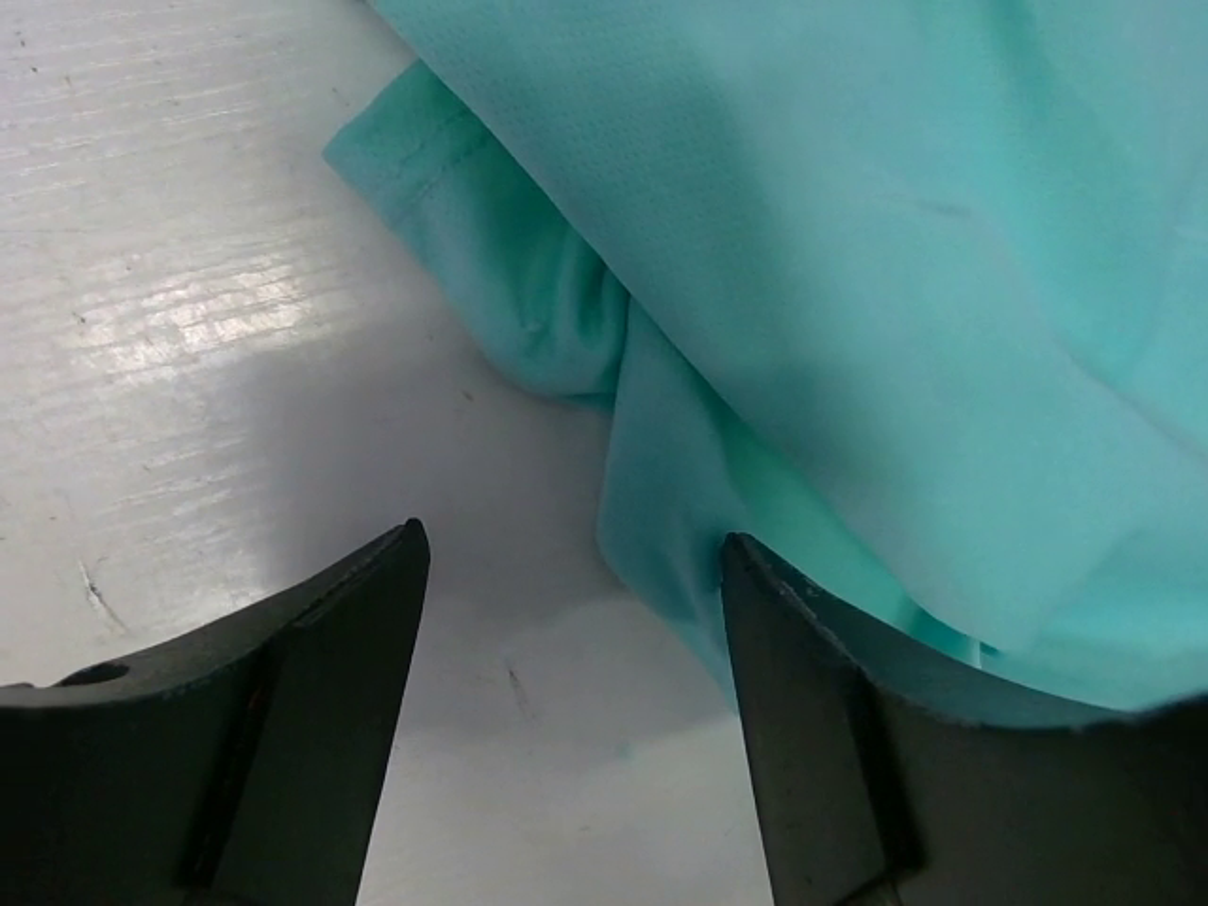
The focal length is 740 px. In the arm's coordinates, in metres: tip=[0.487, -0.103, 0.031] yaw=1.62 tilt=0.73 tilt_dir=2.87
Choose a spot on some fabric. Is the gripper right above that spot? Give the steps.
Fabric: pixel (865, 255)
Going straight down, the gripper lands at: (557, 526)
Offset right in the image ≈ 0.048 m
Offset up in the image ≈ 0.057 m
Image right, in the arm's axes = (cos(yaw), sin(yaw)) = (cos(1.62), sin(1.62)) = (-0.049, 0.999)
Image up, in the arm's axes = (-sin(yaw), cos(yaw)) = (-0.999, -0.049)
Move = offset right × image right + offset up × image up = 0.048 × (-0.049, 0.999) + 0.057 × (-0.999, -0.049) = (-0.059, 0.045) m
New position = tip + move = (0.487, -0.103) + (-0.059, 0.045) = (0.428, -0.058) m
Distance to move = √((-0.059)² + 0.045²) = 0.074 m
Lined up (within 0.02 m)? 0.074 ≥ 0.02, so no
